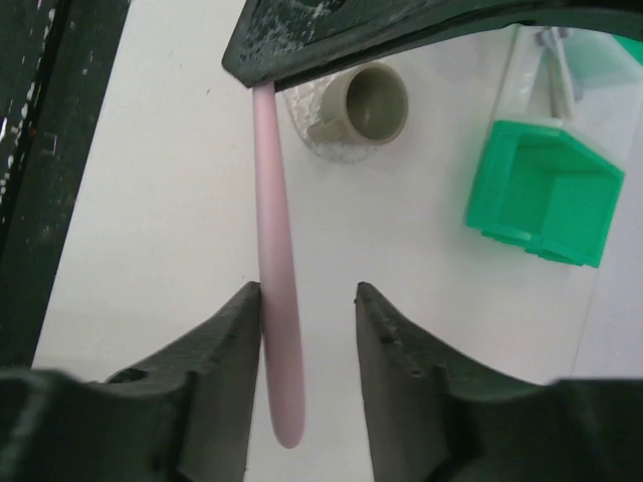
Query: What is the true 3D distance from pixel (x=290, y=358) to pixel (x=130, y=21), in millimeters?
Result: 289 millimeters
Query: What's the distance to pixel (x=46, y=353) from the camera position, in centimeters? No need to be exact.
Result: 31 centimeters
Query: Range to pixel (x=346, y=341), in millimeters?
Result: 439 millimeters
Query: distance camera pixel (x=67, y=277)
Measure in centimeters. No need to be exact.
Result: 31 centimeters
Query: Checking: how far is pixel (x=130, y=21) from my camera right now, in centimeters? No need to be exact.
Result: 31 centimeters
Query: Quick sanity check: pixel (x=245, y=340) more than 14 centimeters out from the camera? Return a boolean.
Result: False
